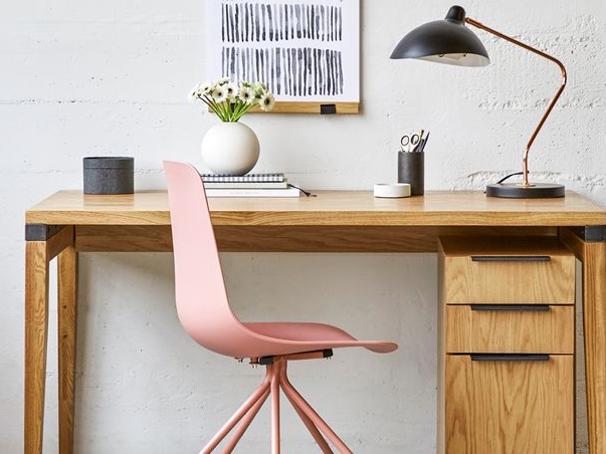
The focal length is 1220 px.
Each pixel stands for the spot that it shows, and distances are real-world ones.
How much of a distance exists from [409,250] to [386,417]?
0.49 m

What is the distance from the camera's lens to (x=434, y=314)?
350 centimetres

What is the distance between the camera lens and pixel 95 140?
3.46 meters

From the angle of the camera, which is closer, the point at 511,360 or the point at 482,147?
the point at 511,360

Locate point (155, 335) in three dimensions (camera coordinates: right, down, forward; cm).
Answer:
(-43, 31, 350)

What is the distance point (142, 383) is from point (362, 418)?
0.64 m

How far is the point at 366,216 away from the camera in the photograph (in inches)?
112

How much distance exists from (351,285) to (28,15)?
1.19m

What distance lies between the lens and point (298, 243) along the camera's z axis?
342 cm

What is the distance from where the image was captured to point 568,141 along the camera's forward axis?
11.3 feet

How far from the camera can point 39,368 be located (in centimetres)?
287

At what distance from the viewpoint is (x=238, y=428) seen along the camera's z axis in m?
2.80

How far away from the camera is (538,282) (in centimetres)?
290

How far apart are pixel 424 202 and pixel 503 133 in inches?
19.3

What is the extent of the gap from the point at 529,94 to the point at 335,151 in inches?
22.4

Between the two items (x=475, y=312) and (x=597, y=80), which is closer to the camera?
(x=475, y=312)

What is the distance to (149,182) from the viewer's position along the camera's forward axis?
11.4 ft

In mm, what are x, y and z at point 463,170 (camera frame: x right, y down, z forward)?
(456, -161, 3469)

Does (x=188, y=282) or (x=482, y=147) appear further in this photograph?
(x=482, y=147)

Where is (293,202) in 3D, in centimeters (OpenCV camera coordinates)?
(-2, -6, 306)

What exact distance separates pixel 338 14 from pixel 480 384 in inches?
45.0
